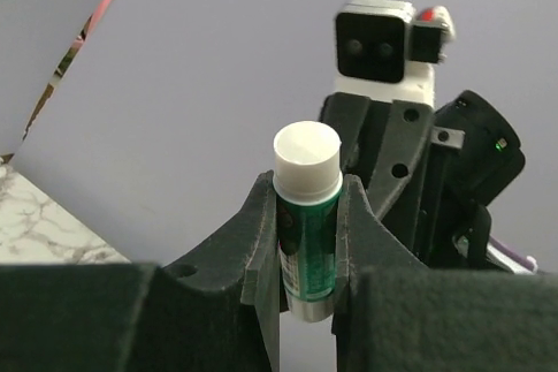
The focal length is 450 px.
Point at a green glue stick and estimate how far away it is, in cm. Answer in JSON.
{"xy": [308, 177], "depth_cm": 11.9}
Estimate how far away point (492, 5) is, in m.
0.707
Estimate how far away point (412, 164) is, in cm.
21.2
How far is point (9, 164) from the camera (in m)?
0.832
